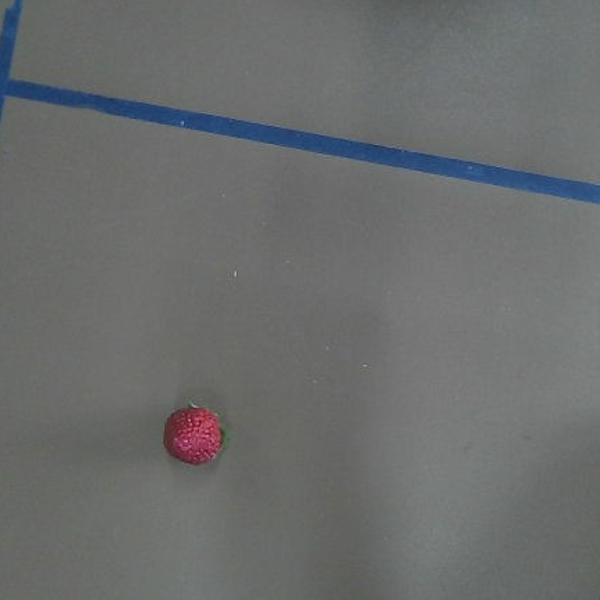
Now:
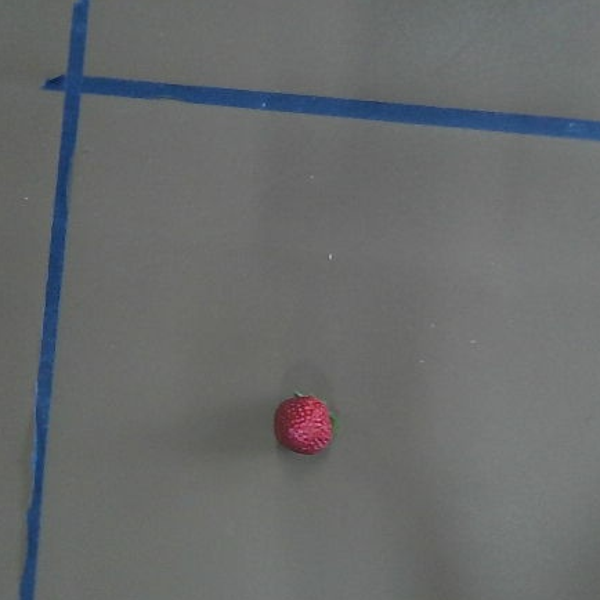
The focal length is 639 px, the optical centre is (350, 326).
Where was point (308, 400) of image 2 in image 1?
[200, 411]
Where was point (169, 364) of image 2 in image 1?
[69, 366]
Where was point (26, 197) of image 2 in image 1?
out of view
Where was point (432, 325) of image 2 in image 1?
[327, 347]
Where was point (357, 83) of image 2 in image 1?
[272, 110]
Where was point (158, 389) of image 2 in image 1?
[56, 390]
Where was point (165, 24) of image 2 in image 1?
[93, 37]
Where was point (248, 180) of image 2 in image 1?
[161, 193]
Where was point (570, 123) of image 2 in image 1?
[468, 166]
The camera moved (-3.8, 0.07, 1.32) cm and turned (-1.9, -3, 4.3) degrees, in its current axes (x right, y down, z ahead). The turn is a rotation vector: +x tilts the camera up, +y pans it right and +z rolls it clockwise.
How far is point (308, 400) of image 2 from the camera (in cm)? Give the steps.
Match in image 1: (200, 411)
Lens distortion: small
Corrected for the turn = (200, 411) rotated by (1.9, 3, -4.3) degrees = (241, 398)
Shift in x = 241 - 308 = -67 px
Pixels from centre = 241 - 350 = -109 px
Depth = (focal length × move right - pixels from centre × move ahead) / shift = (639 × (-3.8) - (-109) × 1.32) / (-67) = (-2428.2 - (-143.88)) / (-67) = -2284.32 / (-67) = 34.1 cm
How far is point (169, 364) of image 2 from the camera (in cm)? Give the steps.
Match in image 1: (69, 366)
Lens distortion: small
Corrected for the turn = (69, 366) rotated by (1.9, 3, -4.3) degrees = (111, 363)
Shift in x = 111 - 169 = -58 px
Pixels from centre = 111 - 350 = -239 px
Depth = (focal length × move right - pixels from centre × move ahead) / shift = (639 × (-3.8) - (-239) × 1.32) / (-58) = (-2428.2 - (-315.48)) / (-58) = -2112.72 / (-58) = 36.4 cm
